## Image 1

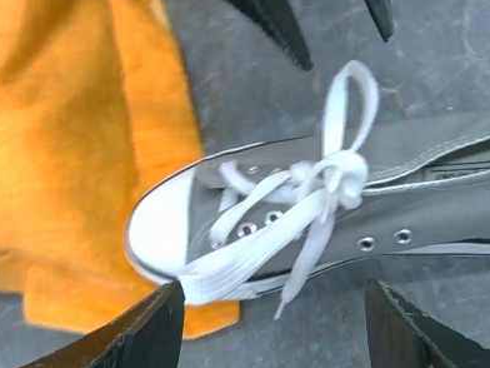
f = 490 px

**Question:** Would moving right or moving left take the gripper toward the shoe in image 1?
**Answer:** Right.

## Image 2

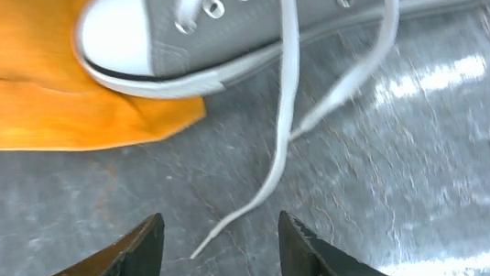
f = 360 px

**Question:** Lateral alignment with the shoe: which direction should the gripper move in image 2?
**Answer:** Left.

